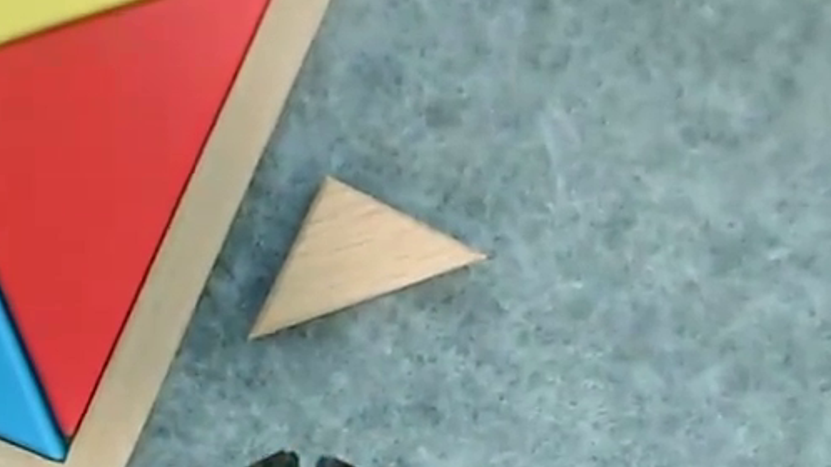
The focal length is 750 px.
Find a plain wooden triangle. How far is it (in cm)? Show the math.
Position in the image: (359, 251)
Edge pixels: (327, 179), (368, 299)
Size in pixels = sqrt((368 - 327)^2 + (299 - 179)^2) = 127 px
Actual size: about 2.4 cm
Distance = focal length * actual size / size in pixels = 750 * 2.4 / 127 = 14.2 cm
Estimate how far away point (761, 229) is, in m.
0.158
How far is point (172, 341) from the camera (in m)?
0.139
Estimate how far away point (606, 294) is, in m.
0.155
